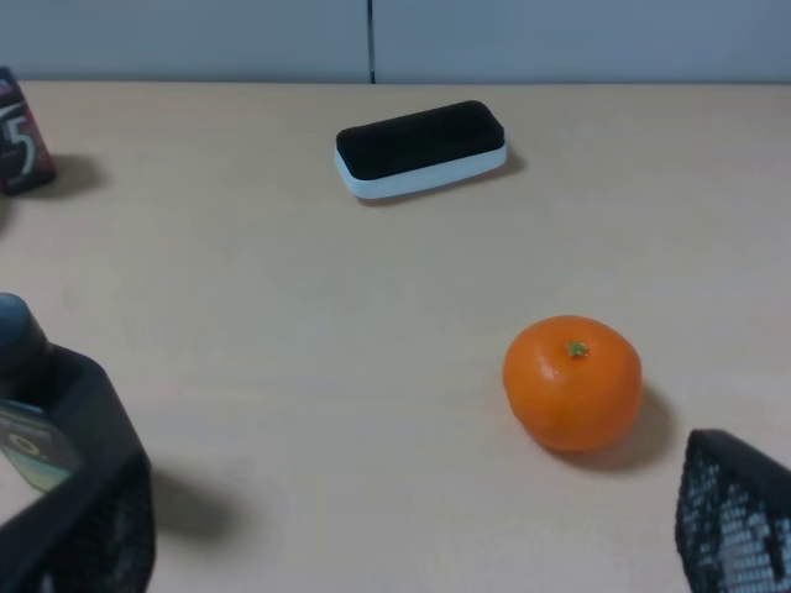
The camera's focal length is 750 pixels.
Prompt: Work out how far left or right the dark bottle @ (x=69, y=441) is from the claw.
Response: Left by 0.143 m.

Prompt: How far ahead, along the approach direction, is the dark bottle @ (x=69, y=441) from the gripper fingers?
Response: 0.193 m.

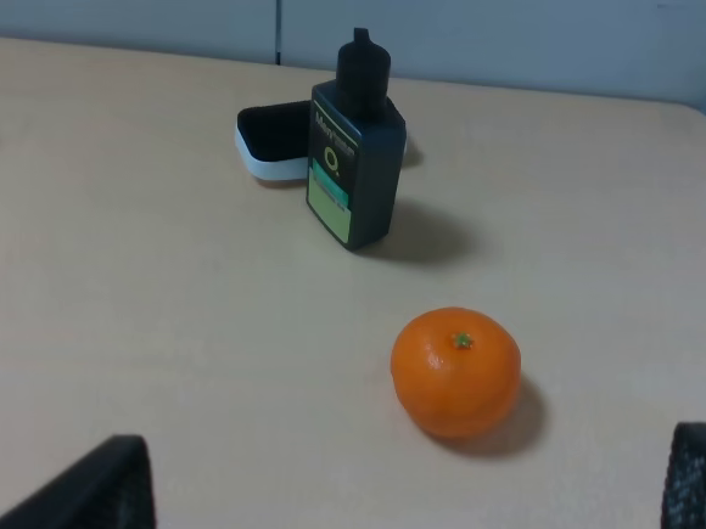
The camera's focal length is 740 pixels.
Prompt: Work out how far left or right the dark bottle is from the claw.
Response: Left by 0.009 m.

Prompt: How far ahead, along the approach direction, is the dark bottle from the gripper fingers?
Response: 0.357 m.

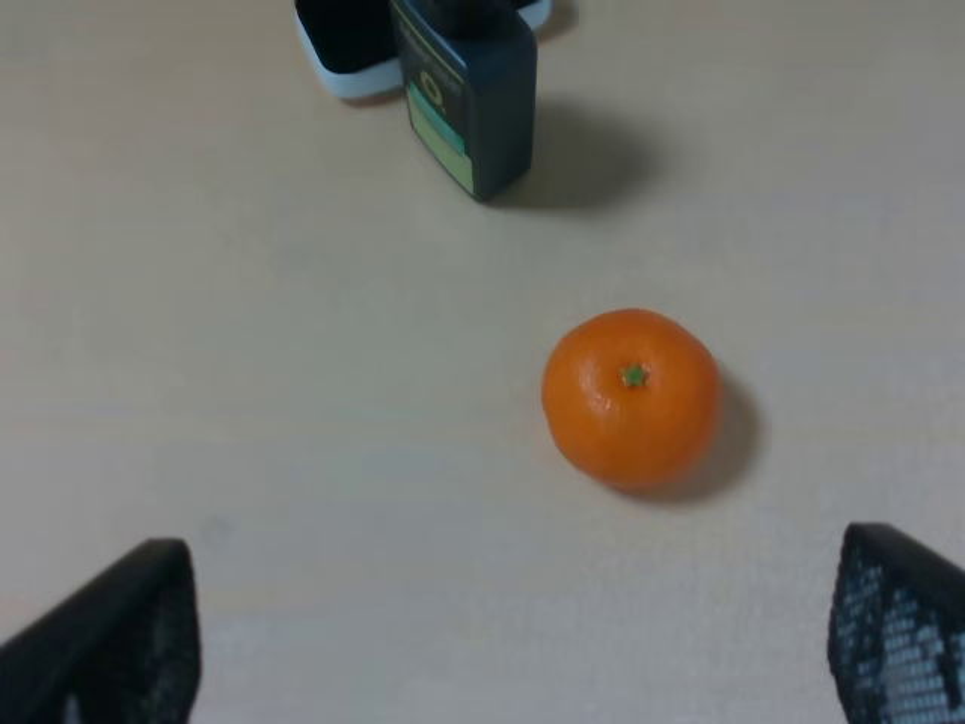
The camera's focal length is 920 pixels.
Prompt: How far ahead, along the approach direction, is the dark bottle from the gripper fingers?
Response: 0.291 m.

